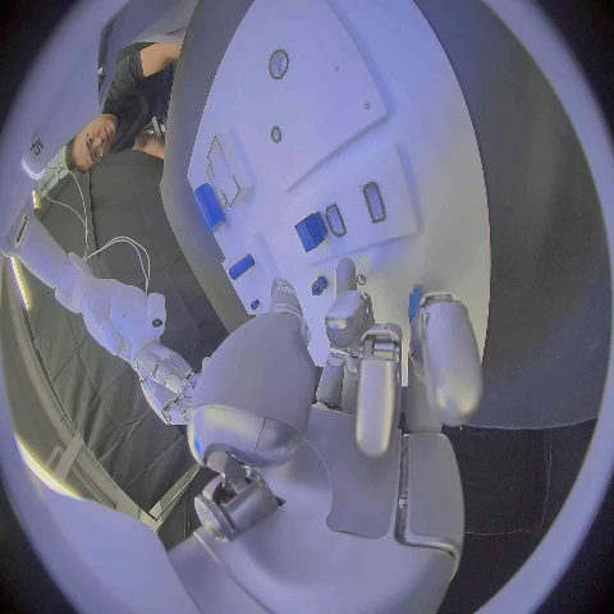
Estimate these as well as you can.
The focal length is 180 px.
Estimate, in the real 3D scene, the distance from pixel [198, 259] to pixel [338, 119]. Tell me briefly. Straight line: 503 mm.
Judging by depth only, is pixel [380, 195] nearer to the viewer than pixel [238, 288]? Answer yes or no. Yes.
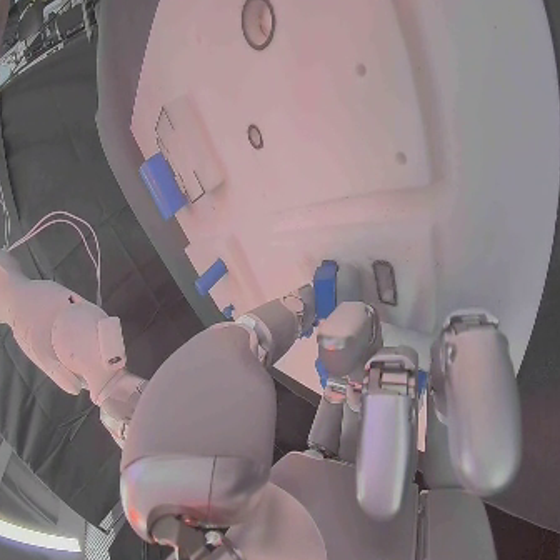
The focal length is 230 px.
Estimate, in the real 3D scene, the distance from pixel [415, 342] to pixel [135, 287]. Tell me briefly. Straight line: 1102 mm.
Judging by depth only, is pixel [335, 224] nearer to the viewer than pixel [157, 114]? Answer yes or no. Yes.
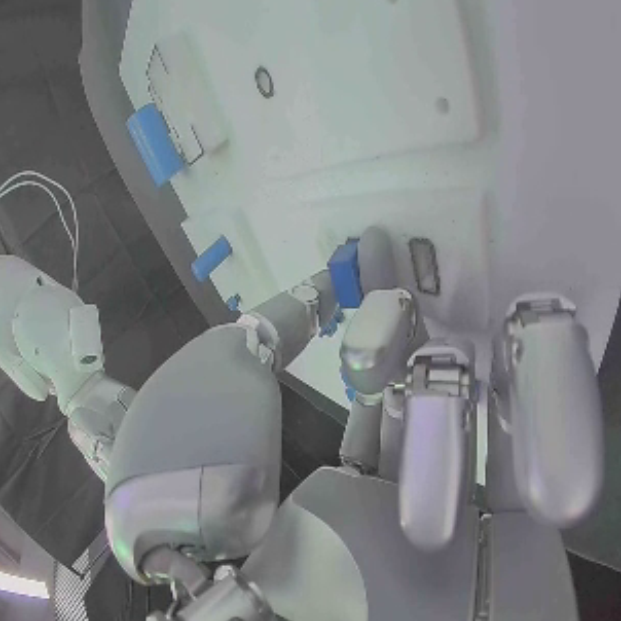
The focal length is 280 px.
Estimate, in the real 3D scene, the distance from pixel [313, 7] to pixel [317, 72]. Tell me briefly. Straight line: 21 mm.
Judging by depth only, is pixel [313, 7] nearer to the viewer than pixel [395, 243]? Answer yes or no. Yes.
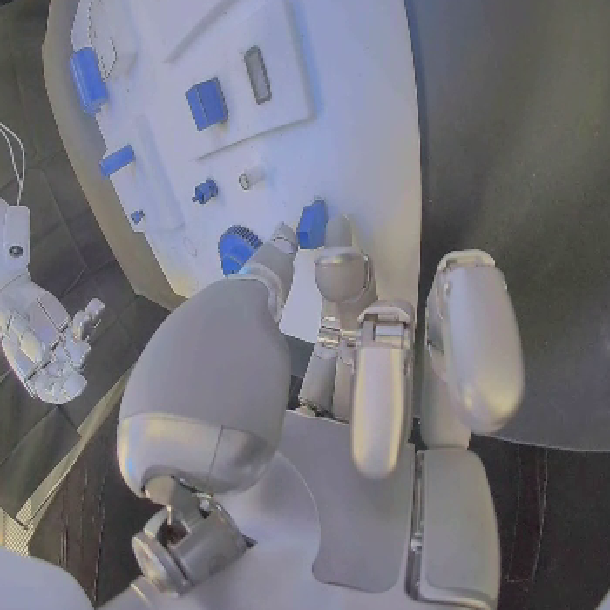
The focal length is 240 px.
Estimate, in the real 3D scene, the distance from pixel [361, 218] to pixel [399, 279]. Tell me briefly. Straight line: 39 mm.
